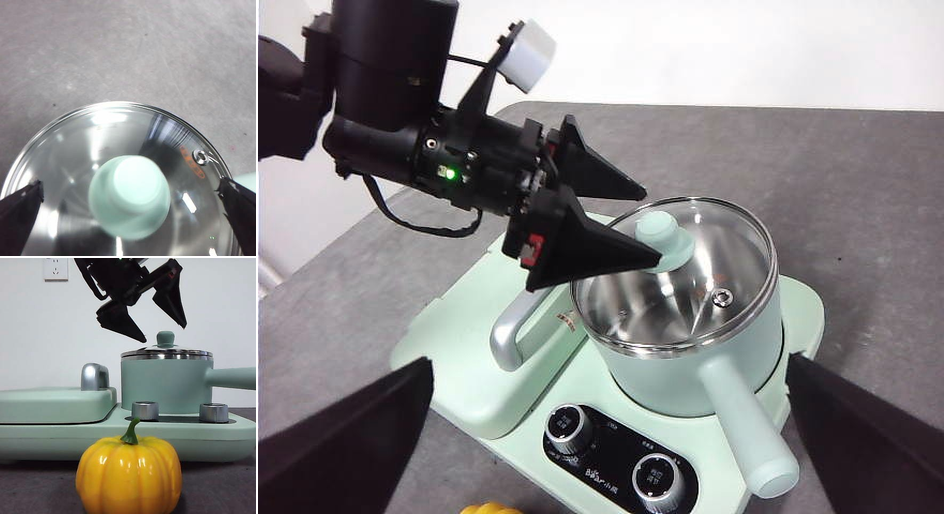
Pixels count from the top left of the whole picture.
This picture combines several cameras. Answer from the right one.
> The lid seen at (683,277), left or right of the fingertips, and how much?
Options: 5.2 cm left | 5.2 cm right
5.2 cm right
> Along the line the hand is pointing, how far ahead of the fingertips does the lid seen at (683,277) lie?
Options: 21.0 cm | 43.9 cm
21.0 cm
